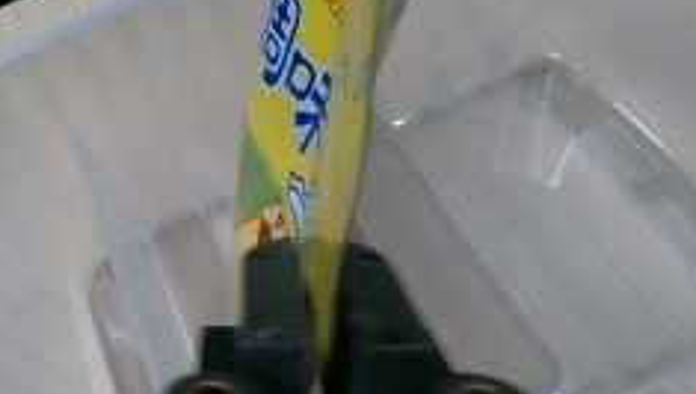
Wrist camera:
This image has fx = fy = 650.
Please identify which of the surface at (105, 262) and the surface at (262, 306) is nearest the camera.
The surface at (262, 306)
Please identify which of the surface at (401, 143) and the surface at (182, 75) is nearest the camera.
The surface at (182, 75)
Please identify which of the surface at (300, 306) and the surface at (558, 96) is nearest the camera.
The surface at (300, 306)
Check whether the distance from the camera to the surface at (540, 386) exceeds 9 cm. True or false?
True
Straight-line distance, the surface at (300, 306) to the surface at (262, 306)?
0.5 cm
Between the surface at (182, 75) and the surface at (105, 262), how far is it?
8.1 cm
